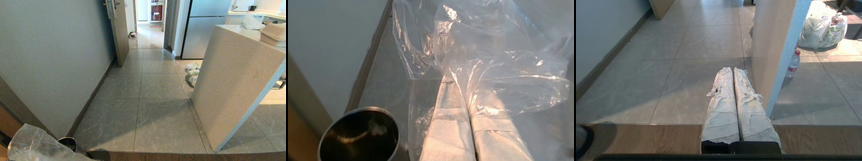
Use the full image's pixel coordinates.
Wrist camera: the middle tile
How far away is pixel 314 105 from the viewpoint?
649 mm

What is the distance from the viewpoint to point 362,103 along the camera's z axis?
40.79 inches

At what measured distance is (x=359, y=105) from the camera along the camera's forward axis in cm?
102.6

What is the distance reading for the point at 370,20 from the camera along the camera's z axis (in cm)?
122.4

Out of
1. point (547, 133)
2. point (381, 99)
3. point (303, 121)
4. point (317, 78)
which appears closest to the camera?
point (303, 121)

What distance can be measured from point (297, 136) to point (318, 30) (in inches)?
12.71

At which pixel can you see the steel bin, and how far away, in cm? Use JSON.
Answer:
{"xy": [364, 151], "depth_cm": 70.9}

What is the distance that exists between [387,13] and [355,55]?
574 mm

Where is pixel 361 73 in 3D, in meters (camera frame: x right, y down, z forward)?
(-0.317, -0.034, 1.093)

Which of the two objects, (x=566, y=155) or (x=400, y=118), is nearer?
(x=566, y=155)

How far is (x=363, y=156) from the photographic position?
0.713 m

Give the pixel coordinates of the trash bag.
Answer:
(499, 39)

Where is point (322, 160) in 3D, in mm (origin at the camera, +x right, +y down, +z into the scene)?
(-249, 185, 550)

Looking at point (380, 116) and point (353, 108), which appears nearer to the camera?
point (380, 116)

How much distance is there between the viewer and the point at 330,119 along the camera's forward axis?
72.7 cm

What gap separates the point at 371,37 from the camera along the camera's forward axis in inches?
48.72

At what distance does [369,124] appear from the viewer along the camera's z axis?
0.667m

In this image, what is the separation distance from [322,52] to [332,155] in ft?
1.110

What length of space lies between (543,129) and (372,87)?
756 mm
